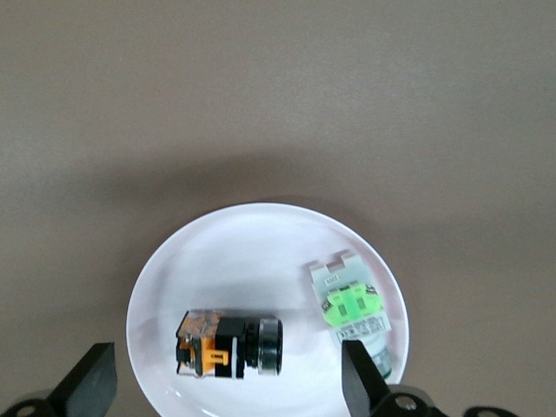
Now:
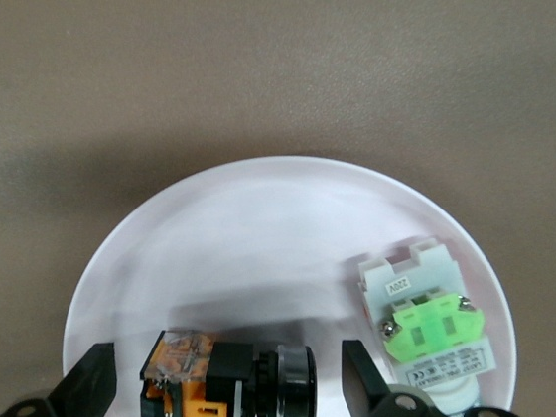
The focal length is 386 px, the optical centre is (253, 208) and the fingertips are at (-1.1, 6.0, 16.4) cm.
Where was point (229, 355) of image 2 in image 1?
[229, 324]
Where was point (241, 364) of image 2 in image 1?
[237, 329]
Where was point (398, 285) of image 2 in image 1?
[332, 279]
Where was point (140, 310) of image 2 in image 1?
[173, 297]
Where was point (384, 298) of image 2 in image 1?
[323, 287]
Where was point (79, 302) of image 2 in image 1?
[137, 292]
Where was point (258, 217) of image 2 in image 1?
[247, 239]
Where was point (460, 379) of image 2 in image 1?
[371, 337]
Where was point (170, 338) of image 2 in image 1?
[192, 315]
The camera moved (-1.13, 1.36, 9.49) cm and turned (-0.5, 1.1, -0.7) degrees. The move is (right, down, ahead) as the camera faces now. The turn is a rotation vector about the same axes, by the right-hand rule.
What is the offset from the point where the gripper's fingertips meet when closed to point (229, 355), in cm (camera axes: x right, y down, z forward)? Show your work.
In image 1: (229, 324)
Lens distortion: small
Corrected for the turn = (229, 324) rotated by (0.5, -1.1, 0.7) degrees = (220, 320)
Shift in y = 320 - 355 = -35 px
Pixels from centre = 320 - 208 = 112 px
Depth = (focal length * move down - pixels from centre * move ahead) / shift = (386 * 1.36 - 112 * 9.49) / (-35) = (524.96 - 1062.88) / (-35) = -537.92 / (-35) = 15.4 cm
Right of the camera = (x - centre x) * depth / focal length = (229 - 253) * 15.4 / 386 = -1.0 cm
Down from the camera = (y - centre y) * depth / focal length = (355 - 208) * 15.4 / 386 = 5.9 cm
Offset = (right, down, depth) - fingertips = (-1.0, 5.9, 15.4) - (-1.1, 6.0, 16.4) = (0.1, -0.1, -1.0) cm
Between the fingers? yes
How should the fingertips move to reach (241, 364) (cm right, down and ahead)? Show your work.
In image 1: (237, 329)
Lens distortion: small
Corrected for the turn = (237, 329) rotated by (0.5, -1.1, 0.7) degrees = (228, 325)
Shift in y = 325 - 364 = -39 px
Pixels from centre = 325 - 208 = 117 px
Depth = (focal length * move down - pixels from centre * move ahead) / shift = (386 * 1.36 - 117 * 9.49) / (-39) = (524.96 - 1110.33) / (-39) = -585.37 / (-39) = 15.0 cm
Right of the camera = (x - centre x) * depth / focal length = (241 - 253) * 15.0 / 386 = -0.5 cm
Down from the camera = (y - centre y) * depth / focal length = (364 - 208) * 15.0 / 386 = 6.1 cm
Offset = (right, down, depth) - fingertips = (-0.5, 6.1, 15.0) - (-1.1, 6.0, 16.4) = (0.6, 0.1, -1.4) cm
Between the fingers? yes
